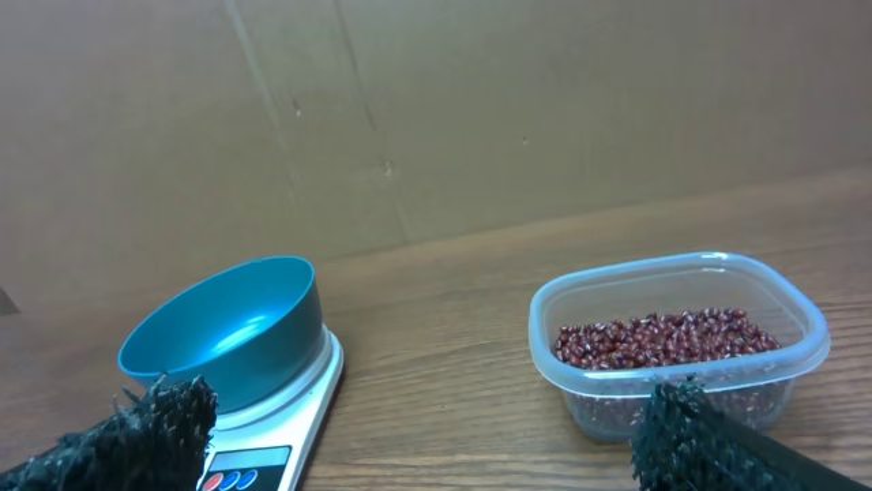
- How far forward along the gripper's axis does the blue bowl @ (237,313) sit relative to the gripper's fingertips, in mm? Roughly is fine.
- 309mm
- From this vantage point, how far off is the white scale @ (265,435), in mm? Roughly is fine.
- 341mm
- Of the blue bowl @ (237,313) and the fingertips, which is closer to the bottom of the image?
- the fingertips
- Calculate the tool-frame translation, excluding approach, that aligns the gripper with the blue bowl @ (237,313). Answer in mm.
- left: 202mm, down: 181mm
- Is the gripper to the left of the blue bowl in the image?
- no
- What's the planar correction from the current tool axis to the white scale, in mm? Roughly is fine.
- left: 131mm, down: 206mm
